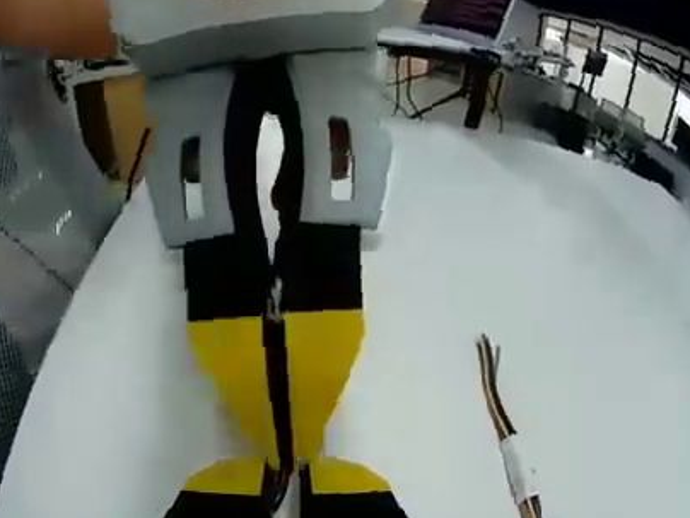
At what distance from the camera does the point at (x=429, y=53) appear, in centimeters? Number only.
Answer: 50.3
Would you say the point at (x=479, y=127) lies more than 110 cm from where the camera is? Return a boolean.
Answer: false
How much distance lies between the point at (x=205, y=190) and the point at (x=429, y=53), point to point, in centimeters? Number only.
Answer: 54.1
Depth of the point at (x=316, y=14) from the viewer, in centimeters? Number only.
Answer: 8.3
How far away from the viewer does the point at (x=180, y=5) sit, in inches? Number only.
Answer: 2.8
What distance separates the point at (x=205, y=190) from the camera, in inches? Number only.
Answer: 3.9
